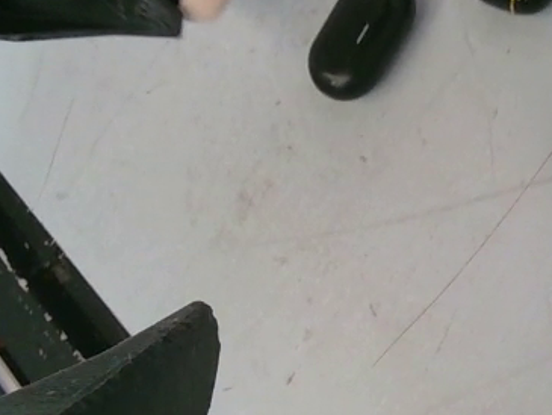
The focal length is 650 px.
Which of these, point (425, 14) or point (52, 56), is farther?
point (52, 56)

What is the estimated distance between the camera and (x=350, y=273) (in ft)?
1.063

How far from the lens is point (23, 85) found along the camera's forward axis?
1.528 feet

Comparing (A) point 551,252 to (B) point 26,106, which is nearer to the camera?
(A) point 551,252

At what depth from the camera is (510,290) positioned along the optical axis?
28.1 cm

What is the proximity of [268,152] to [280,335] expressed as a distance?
0.320ft

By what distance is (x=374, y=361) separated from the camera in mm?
312

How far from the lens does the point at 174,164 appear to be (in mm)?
391

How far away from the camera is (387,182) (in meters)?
0.319

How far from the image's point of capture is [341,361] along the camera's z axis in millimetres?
321

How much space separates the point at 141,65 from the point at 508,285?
0.255 m

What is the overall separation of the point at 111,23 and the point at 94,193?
14.1 cm

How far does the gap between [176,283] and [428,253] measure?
0.150 meters

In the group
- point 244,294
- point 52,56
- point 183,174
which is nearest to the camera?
point 244,294

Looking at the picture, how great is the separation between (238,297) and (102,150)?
0.134 meters

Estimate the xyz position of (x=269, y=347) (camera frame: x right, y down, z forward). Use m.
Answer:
(-0.002, 0.073, 0.344)

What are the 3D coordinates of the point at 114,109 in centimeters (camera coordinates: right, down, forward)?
(-9.5, -5.8, 42.1)

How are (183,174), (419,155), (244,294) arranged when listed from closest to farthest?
(419,155) → (244,294) → (183,174)

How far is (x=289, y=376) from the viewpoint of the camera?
1.102 ft

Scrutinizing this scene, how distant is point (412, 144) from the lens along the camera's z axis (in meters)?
0.315

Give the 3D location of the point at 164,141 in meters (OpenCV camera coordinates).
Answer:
(-0.062, -0.038, 0.397)

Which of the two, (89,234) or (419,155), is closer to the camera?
(419,155)

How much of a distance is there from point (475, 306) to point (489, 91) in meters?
0.101
